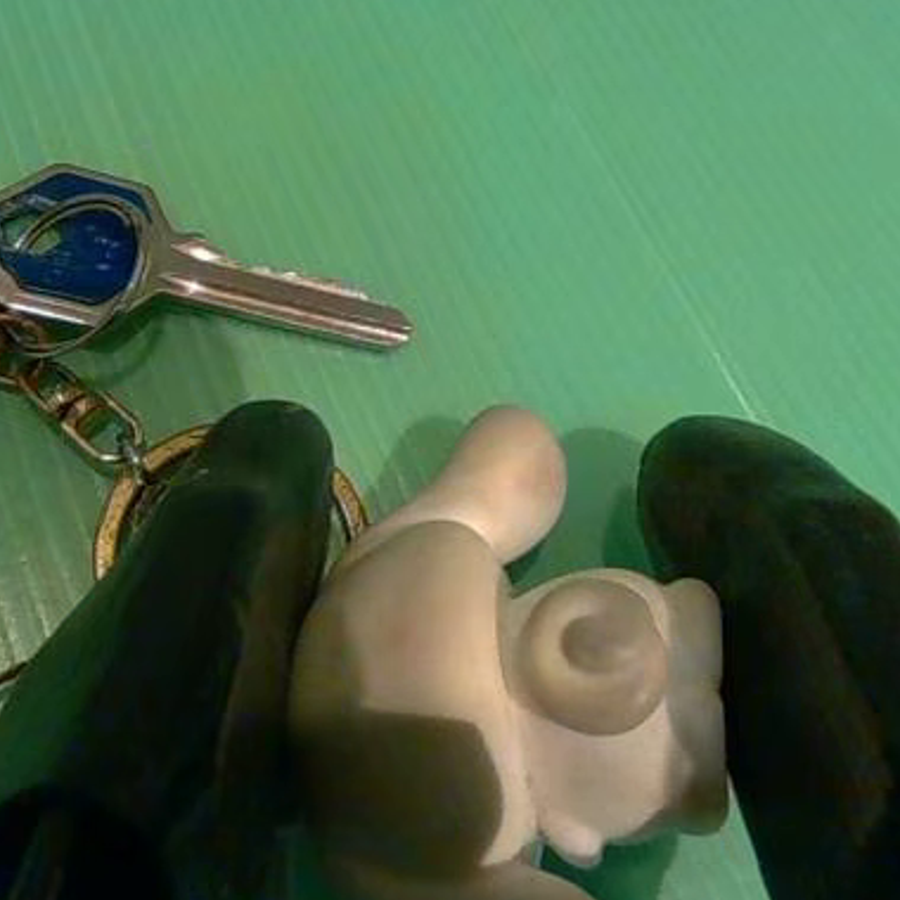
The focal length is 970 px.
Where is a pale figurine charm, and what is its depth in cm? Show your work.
Location: (489, 690)
Endpoints: (341, 893), (649, 578)
Size in the image = √((649 - 341)² + (893 - 578)²) = 441 px
True size ≈ 3.6 cm
Depth = focal length × true size / size in the image = 970 × 3.6 / 441 = 7.9 cm
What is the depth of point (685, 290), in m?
0.132
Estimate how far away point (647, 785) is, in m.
0.077
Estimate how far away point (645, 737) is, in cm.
7.6
